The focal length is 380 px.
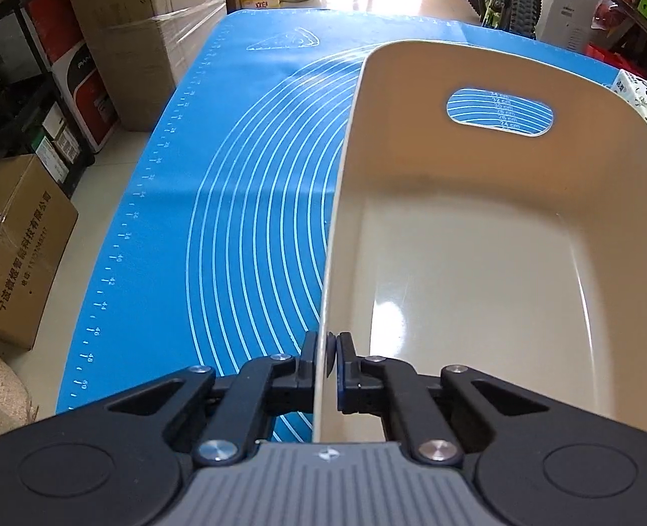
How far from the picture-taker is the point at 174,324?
0.758 feet

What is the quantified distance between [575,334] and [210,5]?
110.3 cm

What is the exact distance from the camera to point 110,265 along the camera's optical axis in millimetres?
251

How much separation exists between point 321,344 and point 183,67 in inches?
37.71

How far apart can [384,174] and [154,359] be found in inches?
8.05

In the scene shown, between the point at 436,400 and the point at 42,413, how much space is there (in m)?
0.868

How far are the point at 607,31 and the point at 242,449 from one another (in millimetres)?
1494

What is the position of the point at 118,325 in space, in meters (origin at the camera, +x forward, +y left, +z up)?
(0.230, 0.141, -0.044)

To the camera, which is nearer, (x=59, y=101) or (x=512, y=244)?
(x=512, y=244)

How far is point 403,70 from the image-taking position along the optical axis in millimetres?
201

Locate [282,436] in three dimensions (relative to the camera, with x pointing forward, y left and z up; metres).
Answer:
(0.197, 0.024, -0.099)

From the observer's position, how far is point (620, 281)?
0.200m

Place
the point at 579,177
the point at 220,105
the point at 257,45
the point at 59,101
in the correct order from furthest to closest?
1. the point at 59,101
2. the point at 257,45
3. the point at 220,105
4. the point at 579,177

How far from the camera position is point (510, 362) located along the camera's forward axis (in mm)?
214

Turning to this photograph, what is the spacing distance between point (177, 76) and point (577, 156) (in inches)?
35.48

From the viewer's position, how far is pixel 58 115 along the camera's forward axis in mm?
742

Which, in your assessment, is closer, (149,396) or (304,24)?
(149,396)

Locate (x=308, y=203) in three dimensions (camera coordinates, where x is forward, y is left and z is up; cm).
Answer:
(27.5, 1.1, 4.4)

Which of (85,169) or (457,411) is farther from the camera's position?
(85,169)

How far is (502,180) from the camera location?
26.3 centimetres

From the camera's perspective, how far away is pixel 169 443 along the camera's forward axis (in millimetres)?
62

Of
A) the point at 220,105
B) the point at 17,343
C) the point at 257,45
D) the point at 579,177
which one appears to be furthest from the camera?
the point at 17,343

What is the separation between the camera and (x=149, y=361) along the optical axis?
0.219m
